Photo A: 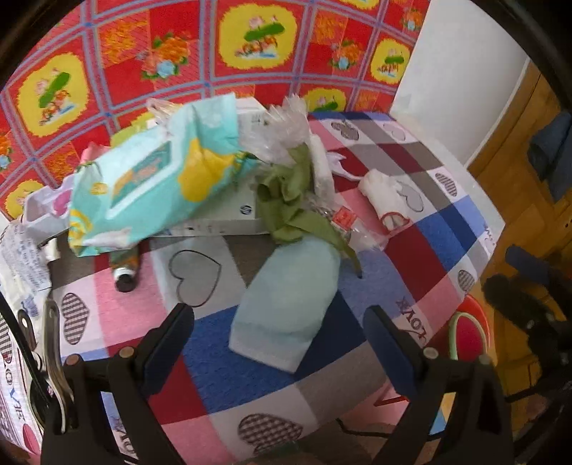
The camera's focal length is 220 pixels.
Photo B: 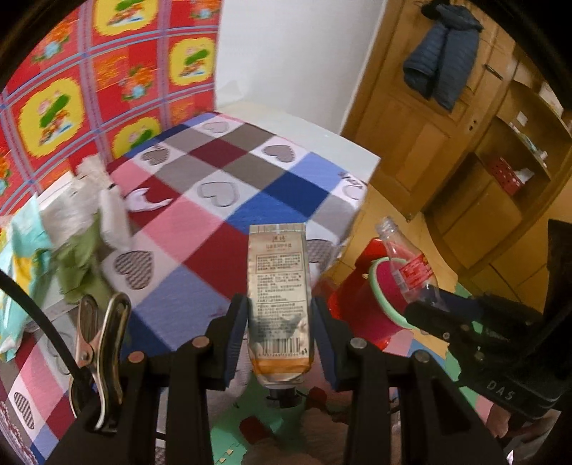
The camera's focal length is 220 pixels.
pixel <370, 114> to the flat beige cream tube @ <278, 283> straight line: 1.733 m
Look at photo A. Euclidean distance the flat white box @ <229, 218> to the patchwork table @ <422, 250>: 0.224 m
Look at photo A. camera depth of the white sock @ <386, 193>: 0.219 m
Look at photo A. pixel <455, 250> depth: 0.234 m
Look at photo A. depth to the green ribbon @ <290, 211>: 0.193 m
